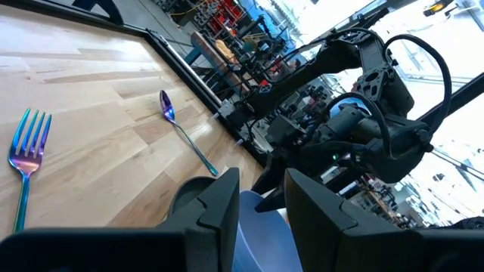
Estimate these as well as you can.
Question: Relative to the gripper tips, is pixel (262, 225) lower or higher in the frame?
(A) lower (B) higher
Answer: (A)

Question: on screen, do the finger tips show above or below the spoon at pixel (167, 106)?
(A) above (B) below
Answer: (B)

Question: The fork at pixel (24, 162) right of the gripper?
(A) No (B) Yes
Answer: (A)

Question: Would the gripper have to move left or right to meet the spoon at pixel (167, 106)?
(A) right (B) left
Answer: (B)

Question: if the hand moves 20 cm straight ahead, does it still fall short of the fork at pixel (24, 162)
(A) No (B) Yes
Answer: (A)

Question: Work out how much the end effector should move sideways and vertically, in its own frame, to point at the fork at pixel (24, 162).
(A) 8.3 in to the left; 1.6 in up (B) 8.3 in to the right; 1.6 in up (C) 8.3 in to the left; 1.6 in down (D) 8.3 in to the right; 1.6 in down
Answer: (C)

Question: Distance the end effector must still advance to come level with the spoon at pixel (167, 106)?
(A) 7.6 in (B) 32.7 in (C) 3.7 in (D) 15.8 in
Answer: (D)

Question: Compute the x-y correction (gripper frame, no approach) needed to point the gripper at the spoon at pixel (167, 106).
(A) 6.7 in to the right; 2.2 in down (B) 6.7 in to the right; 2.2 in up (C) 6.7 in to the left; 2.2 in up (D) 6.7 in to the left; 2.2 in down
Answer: (D)

